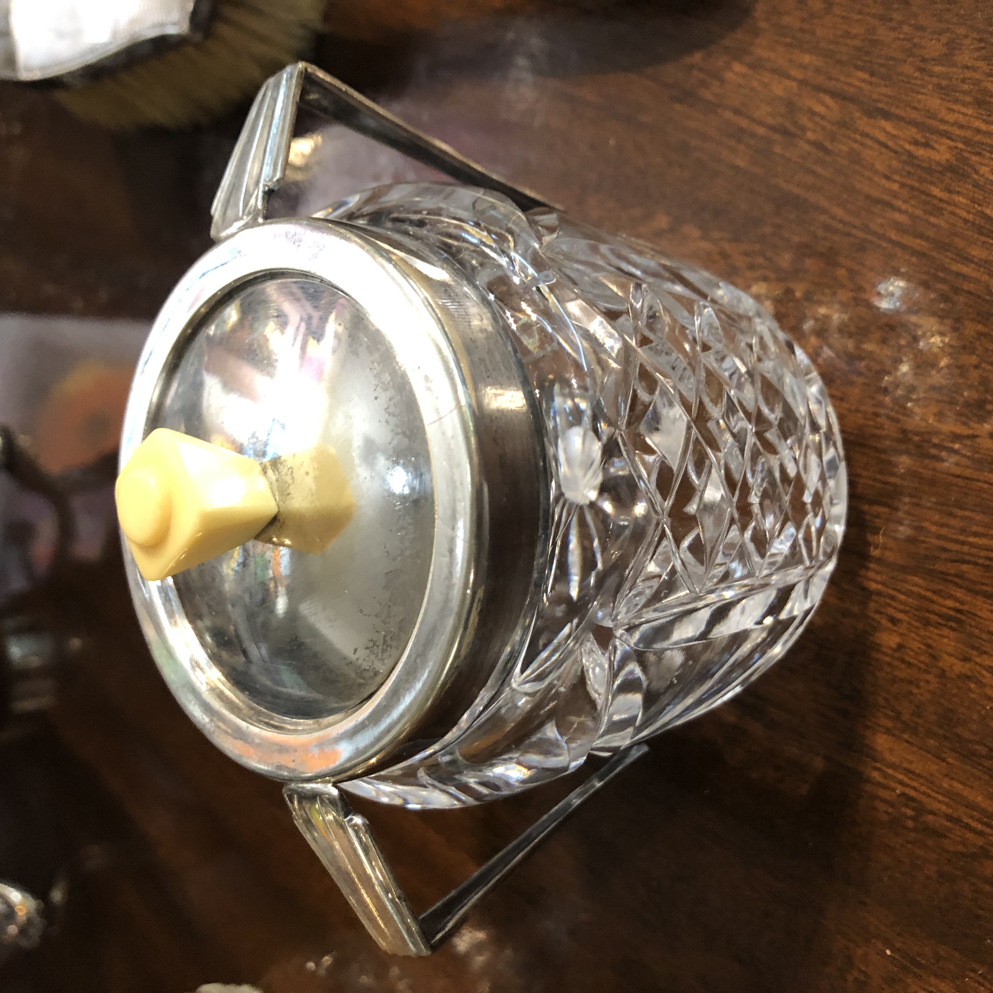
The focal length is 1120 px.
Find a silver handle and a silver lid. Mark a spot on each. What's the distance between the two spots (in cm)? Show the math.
Silver handle: at (339, 107), depth ≈ 24.6 cm
Silver lid: at (406, 479), depth ≈ 18.8 cm
Difference across the image ≈ 8.4 cm
Depth difference = 24.6 − 18.8 = 5.8 cm
Total distance = √(difference across the image² + depth difference²) = √(8.4² + 5.8²) = 10.2 cm
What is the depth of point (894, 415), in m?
0.291
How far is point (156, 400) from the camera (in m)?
0.219
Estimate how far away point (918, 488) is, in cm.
28.8
